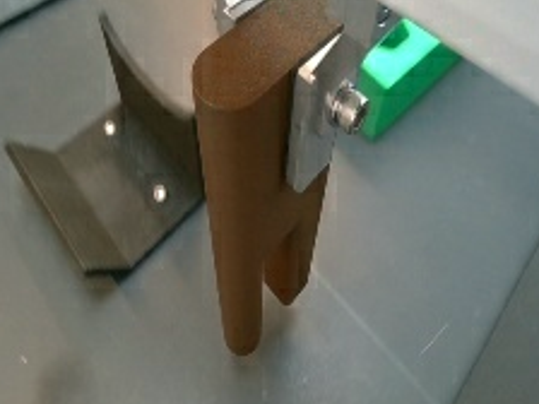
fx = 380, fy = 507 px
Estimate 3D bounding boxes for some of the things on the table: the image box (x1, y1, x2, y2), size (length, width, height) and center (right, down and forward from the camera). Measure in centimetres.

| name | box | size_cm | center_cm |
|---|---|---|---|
| black metal bracket | [5, 14, 205, 274] | [11.6, 10.4, 5.7] | [-12.6, -2.1, 29.0] |

